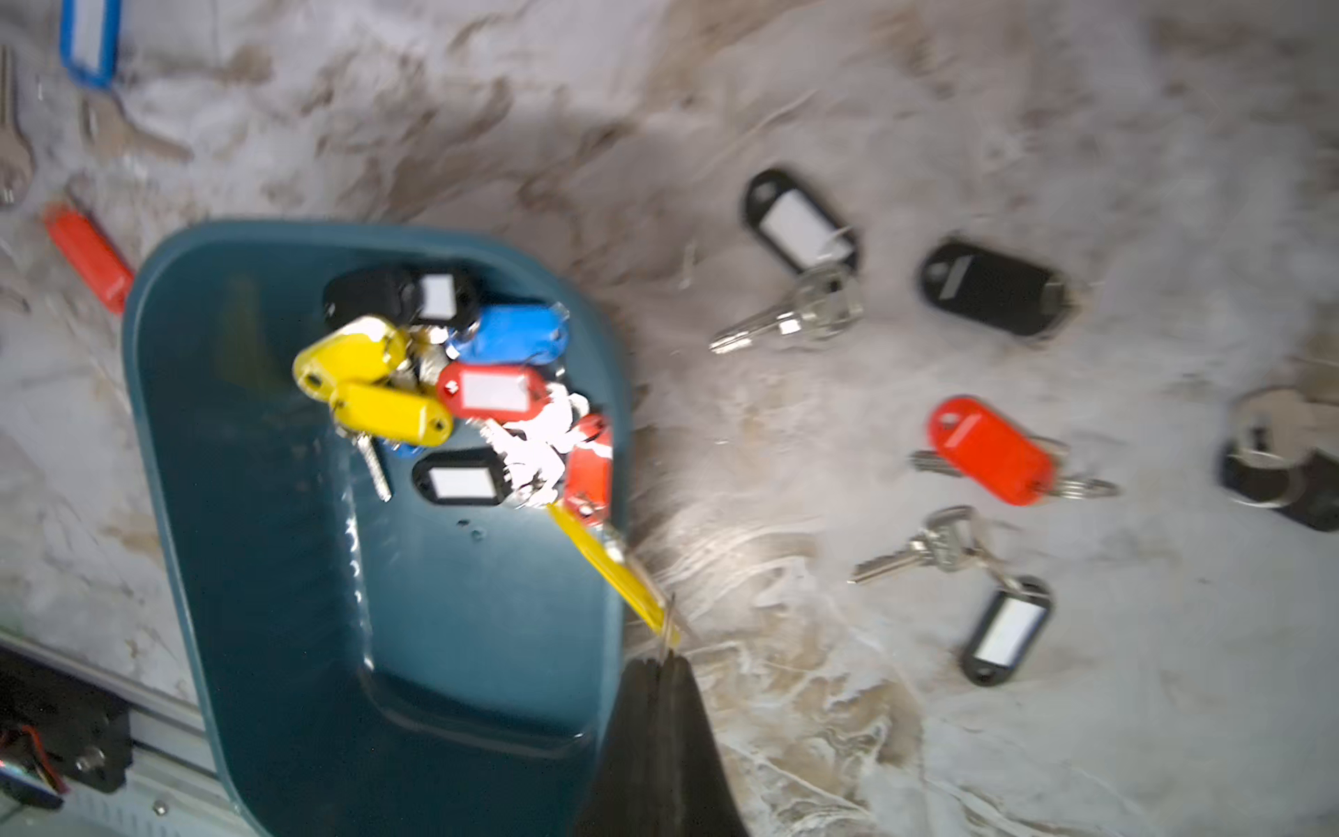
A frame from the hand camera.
**Were the photo printed and hung upside down on a wall, which of the black tag at x=1015, y=617 or the silver key at x=820, y=309 would be seen nearer the floor?
(1) the black tag
(2) the silver key**
(2)

**Shifting my gaze from the yellow tag at x=360, y=353 to the black tag at x=1015, y=617 in this shot, do my eyes move right or left?
(1) right
(2) left**
(1)

**Would nudging the camera rightward bring the yellow tag at x=360, y=353 closer to the middle of the view?
(1) yes
(2) no**
(2)

